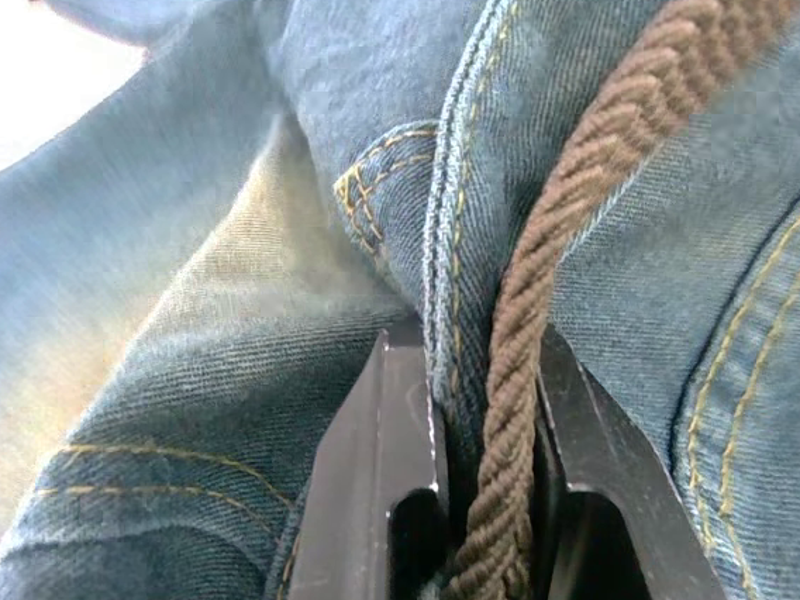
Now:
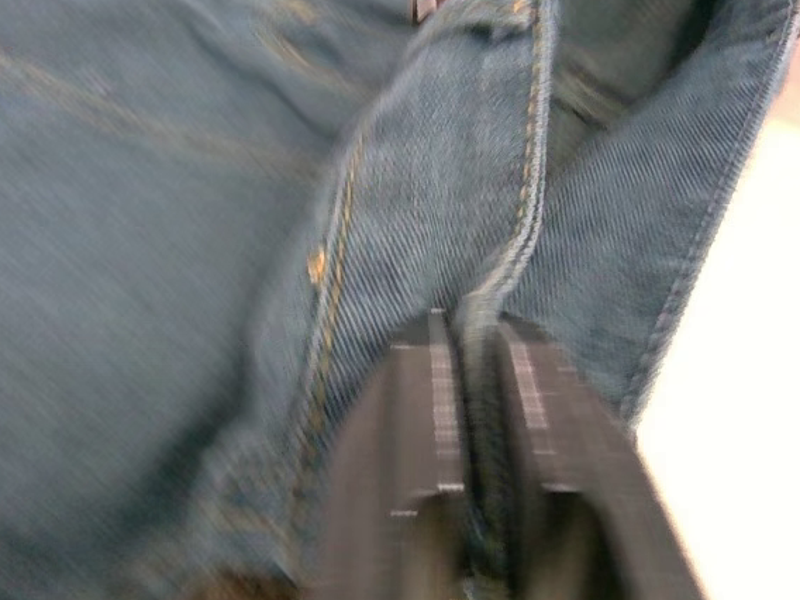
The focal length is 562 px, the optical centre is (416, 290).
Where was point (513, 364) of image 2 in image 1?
moved
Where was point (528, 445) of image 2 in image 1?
on the gripper
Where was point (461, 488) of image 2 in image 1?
on the gripper
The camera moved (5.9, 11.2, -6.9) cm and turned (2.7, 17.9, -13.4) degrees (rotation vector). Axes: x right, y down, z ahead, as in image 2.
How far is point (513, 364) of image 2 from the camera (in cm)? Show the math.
In image 1: it moved, so can't triangulate
Estimated depth ~ 7.5 cm
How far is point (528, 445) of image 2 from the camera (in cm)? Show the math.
In image 1: it moves with the camera, so can't triangulate
Estimated depth ~ 6.5 cm
